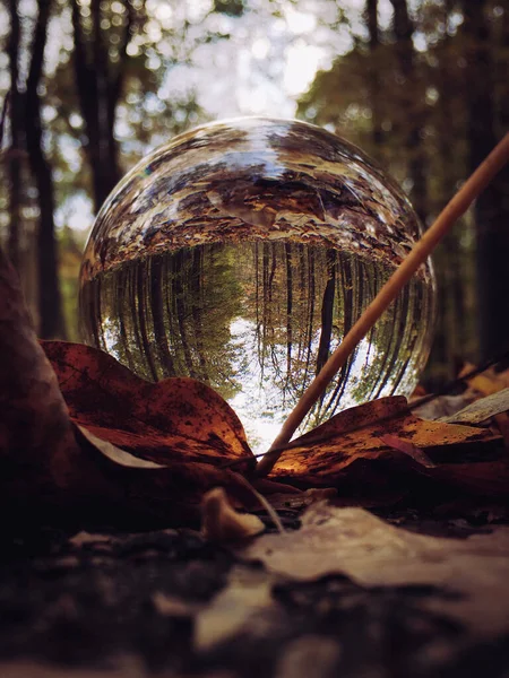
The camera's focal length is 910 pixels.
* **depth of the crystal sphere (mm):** 211
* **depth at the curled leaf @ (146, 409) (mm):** 187
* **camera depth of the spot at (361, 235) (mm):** 224
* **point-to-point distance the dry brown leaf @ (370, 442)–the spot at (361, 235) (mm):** 59
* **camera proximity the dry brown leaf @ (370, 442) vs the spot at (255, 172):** dry brown leaf @ (370, 442)
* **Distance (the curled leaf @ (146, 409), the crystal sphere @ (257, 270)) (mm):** 45
